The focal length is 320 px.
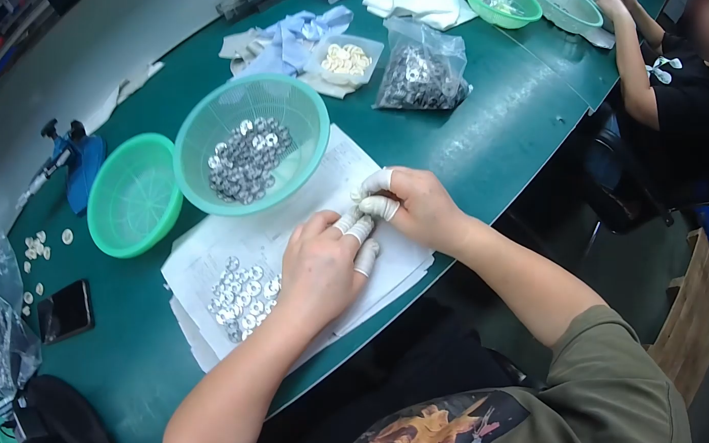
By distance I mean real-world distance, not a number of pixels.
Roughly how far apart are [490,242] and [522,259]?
0.042 m

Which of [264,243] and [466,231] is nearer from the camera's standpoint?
[466,231]

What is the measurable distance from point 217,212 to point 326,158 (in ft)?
0.485

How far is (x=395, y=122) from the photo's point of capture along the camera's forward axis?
0.410 meters

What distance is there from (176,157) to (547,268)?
0.443 meters

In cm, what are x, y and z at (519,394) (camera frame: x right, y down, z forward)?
(16.3, 16.8, 24.3)

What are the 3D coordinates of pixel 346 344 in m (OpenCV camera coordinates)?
(-0.009, 0.131, 0.320)

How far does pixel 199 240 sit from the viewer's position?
0.353 metres

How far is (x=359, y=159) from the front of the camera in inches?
15.13

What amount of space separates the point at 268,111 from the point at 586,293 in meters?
0.464

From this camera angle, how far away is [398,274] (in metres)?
0.338

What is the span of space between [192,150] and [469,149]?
0.358 meters

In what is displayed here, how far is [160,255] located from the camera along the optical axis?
0.348m

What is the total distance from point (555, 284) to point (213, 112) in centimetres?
46.1

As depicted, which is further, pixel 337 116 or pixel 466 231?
pixel 337 116

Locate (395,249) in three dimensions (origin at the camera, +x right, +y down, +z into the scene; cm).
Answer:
(4.6, 3.2, 35.1)

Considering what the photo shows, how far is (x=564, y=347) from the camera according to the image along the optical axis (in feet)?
0.873

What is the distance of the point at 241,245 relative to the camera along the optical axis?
1.155 ft

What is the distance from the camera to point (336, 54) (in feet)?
1.376

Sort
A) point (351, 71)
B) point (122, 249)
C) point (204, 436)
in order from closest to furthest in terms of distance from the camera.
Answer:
point (204, 436) < point (122, 249) < point (351, 71)

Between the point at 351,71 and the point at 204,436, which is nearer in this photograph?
the point at 204,436

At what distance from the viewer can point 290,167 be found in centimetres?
38.0

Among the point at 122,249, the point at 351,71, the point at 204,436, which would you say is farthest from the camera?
the point at 351,71
